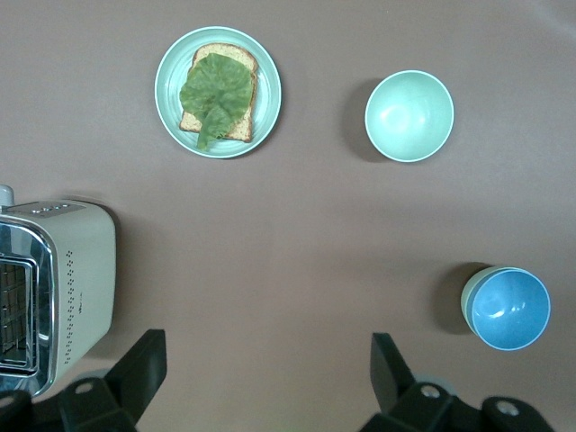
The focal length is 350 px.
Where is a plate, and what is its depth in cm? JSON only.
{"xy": [176, 60], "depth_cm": 54.6}
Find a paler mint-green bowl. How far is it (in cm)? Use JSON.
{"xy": [409, 119], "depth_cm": 56.6}
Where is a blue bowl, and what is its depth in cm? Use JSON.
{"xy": [505, 299], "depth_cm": 60.9}
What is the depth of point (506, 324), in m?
0.598
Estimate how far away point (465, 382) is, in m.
0.658
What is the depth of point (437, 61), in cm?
56.2
